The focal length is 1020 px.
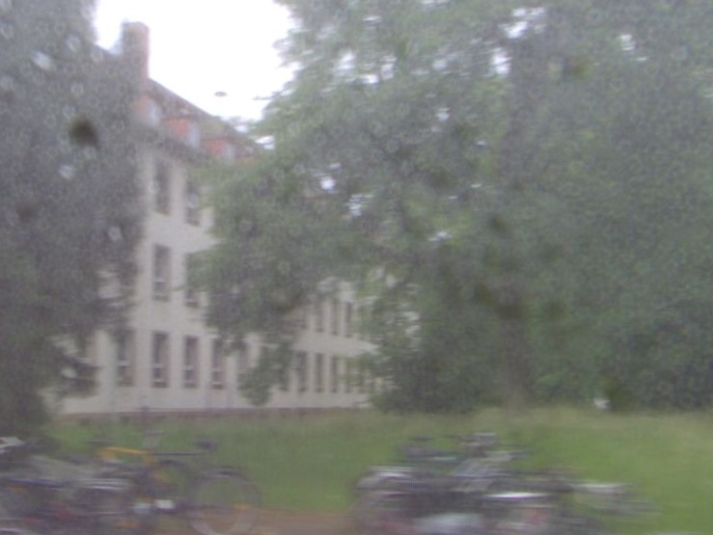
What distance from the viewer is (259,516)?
40.7ft

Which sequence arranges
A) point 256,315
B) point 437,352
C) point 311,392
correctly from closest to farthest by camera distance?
point 256,315
point 437,352
point 311,392

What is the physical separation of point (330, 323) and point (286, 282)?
3949 centimetres

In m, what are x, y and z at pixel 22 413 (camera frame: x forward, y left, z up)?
(12.80, 4.38, -1.81)

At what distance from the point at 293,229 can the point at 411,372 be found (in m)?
12.9

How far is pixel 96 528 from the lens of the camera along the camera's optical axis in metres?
8.37

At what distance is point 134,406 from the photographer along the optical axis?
39531mm

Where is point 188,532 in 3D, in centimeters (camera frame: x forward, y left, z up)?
(1043, 177, -268)

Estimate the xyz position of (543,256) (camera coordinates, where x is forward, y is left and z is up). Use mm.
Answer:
(24538, -4172, 210)

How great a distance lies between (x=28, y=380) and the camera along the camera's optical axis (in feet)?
42.5

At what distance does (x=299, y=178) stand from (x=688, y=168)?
8.81 m

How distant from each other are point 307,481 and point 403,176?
51.7ft

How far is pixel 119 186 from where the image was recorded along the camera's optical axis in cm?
1750

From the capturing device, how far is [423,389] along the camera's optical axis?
3508 cm

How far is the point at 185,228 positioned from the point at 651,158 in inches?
957

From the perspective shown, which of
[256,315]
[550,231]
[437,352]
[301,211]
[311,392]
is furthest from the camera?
[311,392]

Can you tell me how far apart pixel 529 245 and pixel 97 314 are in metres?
10.4

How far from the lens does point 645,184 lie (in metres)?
26.3

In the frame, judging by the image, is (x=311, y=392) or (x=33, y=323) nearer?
(x=33, y=323)

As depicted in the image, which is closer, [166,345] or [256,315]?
[256,315]

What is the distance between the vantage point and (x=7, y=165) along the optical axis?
12.3m

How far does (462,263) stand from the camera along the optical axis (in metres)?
27.8

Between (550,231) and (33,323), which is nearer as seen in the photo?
(33,323)
